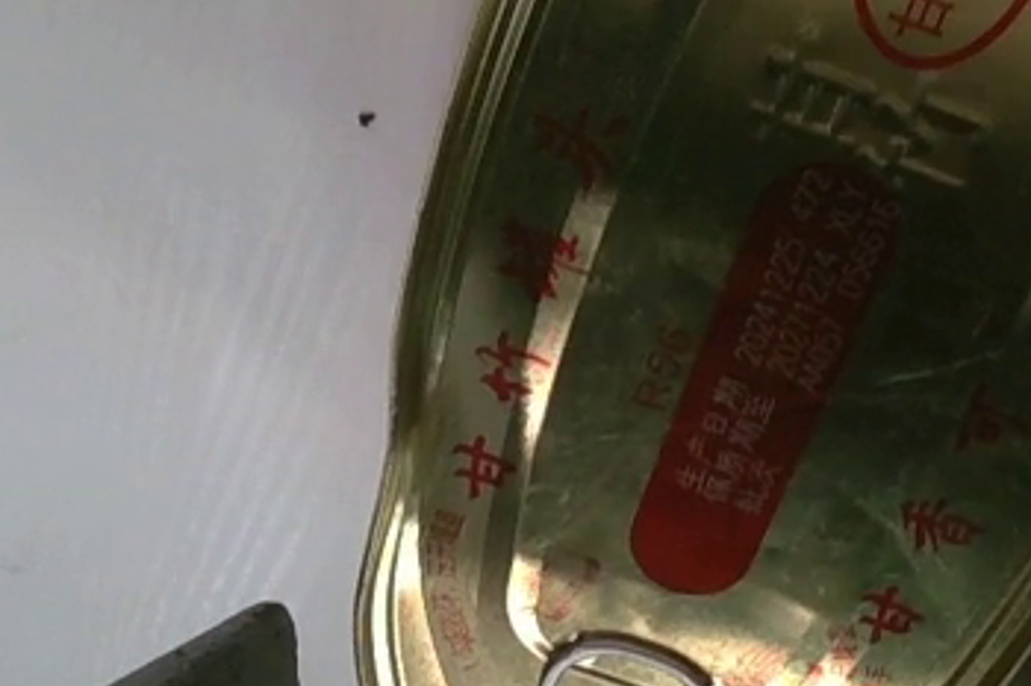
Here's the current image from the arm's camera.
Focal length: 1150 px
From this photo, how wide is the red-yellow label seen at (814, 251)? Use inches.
0.6 in

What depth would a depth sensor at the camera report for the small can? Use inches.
4.0 in

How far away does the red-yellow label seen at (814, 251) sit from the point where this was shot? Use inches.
4.2 in

